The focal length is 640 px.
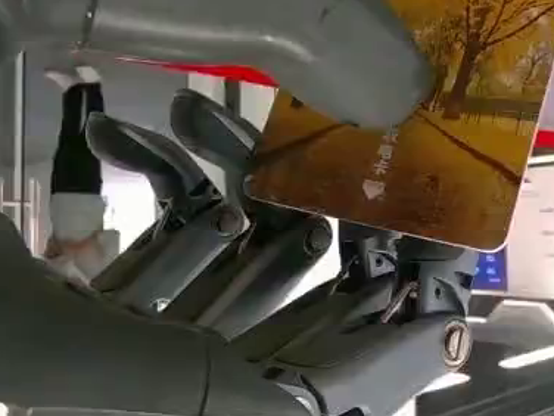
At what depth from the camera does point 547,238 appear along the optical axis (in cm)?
670.9

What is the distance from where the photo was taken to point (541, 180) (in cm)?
670.0

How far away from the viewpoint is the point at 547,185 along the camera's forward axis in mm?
6668

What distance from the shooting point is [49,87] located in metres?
4.578
